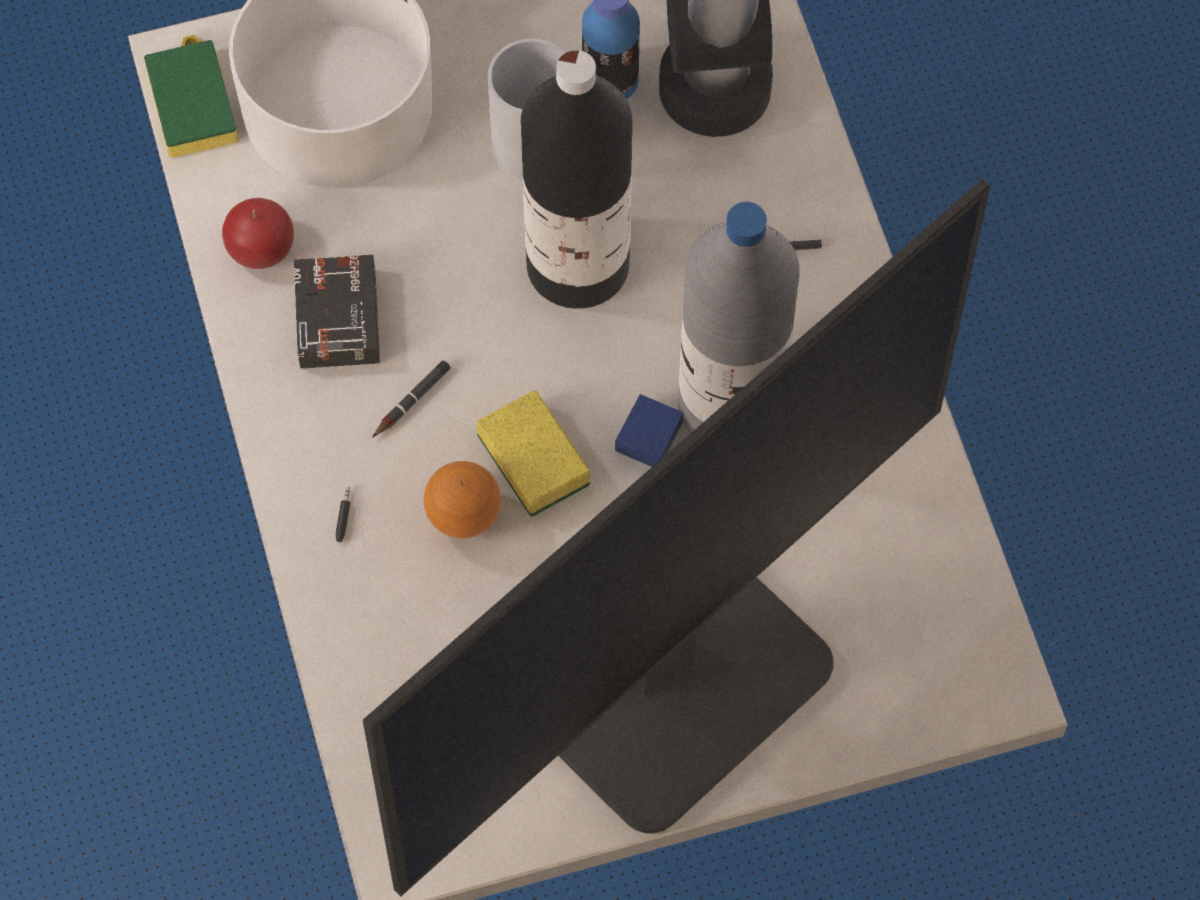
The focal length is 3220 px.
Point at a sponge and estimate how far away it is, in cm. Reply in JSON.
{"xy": [191, 98], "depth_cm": 277.7}
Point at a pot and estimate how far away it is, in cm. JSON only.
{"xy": [333, 85], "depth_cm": 280.7}
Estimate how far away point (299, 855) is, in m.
3.24
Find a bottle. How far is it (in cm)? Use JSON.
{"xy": [613, 42], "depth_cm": 271.8}
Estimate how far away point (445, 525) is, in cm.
259.0
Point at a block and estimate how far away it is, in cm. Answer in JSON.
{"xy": [648, 431], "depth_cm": 264.7}
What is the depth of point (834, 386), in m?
2.31
